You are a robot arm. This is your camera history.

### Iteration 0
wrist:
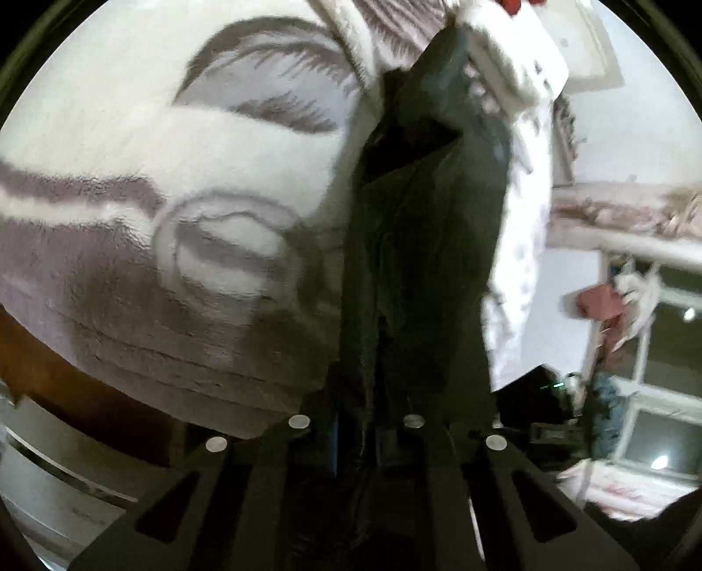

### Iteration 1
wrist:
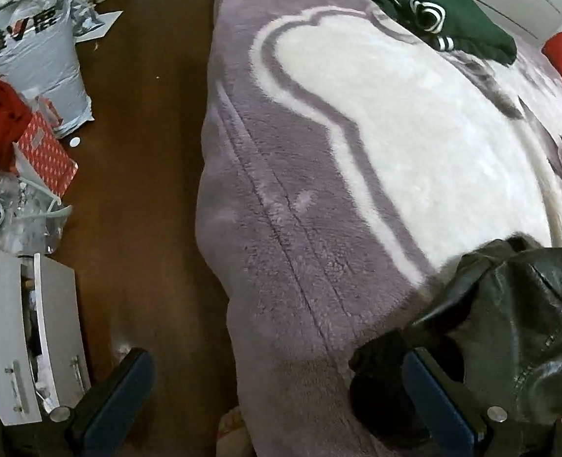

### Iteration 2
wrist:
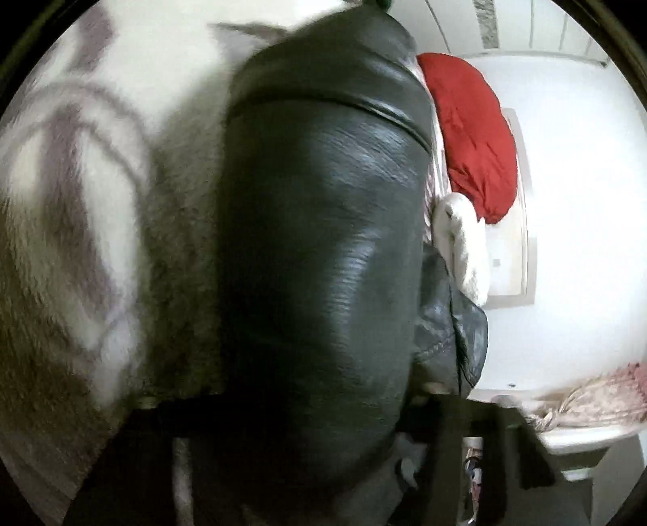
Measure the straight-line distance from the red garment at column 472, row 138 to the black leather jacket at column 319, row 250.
122.2 centimetres
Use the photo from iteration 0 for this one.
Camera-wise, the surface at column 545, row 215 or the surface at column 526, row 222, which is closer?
the surface at column 526, row 222
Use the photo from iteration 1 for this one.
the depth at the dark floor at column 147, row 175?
65.8 centimetres
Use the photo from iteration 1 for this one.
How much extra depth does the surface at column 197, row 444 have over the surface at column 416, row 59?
15.7 centimetres
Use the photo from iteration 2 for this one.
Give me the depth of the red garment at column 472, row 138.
87.6 centimetres
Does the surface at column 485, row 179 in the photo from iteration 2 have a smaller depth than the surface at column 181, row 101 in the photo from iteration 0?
no
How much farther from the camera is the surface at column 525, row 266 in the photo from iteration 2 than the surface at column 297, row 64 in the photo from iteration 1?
110.9 centimetres
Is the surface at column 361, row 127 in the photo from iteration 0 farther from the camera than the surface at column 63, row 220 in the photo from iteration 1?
no
